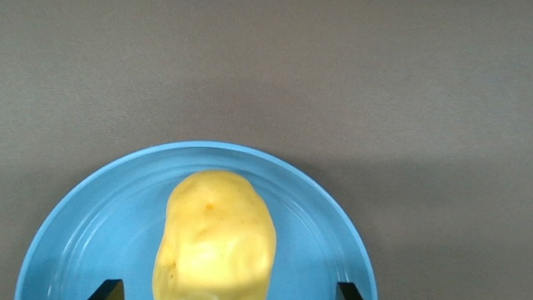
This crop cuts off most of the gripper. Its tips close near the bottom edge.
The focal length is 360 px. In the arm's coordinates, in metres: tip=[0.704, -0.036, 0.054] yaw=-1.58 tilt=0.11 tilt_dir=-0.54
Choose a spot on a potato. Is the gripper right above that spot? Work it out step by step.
Potato: at (215, 254)
Where the gripper would land: (233, 285)
Offset right in the image ≈ -0.008 m
Offset up in the image ≈ 0.015 m
Image right, in the arm's axes = (cos(yaw), sin(yaw)) = (cos(-1.58), sin(-1.58)) = (-0.009, -1.000)
Image up, in the arm's axes = (-sin(yaw), cos(yaw)) = (1.000, -0.009)
Move = offset right · image right + offset up · image up = -0.008 · (-0.009, -1.000) + 0.015 · (1.000, -0.009) = (0.015, 0.008) m
New position = tip + move = (0.704, -0.036) + (0.015, 0.008) = (0.719, -0.028) m
Distance to move = √(0.015² + 0.008²) = 0.017 m
Lined up (within 0.02 m)? 0.017 < 0.02, so yes
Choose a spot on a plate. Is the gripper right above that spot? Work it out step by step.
Plate: at (100, 234)
Where the gripper would land: (233, 285)
Offset right in the image ≈ -0.076 m
Offset up in the image ≈ 0.016 m
Image right, in the arm's axes = (cos(yaw), sin(yaw)) = (cos(-1.58), sin(-1.58)) = (-0.009, -1.000)
Image up, in the arm's axes = (-sin(yaw), cos(yaw)) = (1.000, -0.009)
Move = offset right · image right + offset up · image up = -0.076 · (-0.009, -1.000) + 0.016 · (1.000, -0.009) = (0.017, 0.076) m
New position = tip + move = (0.704, -0.036) + (0.017, 0.076) = (0.721, 0.040) m
Distance to move = √(0.017² + 0.076²) = 0.078 m
Lined up (within 0.02 m)? 0.078 ≥ 0.02, so no
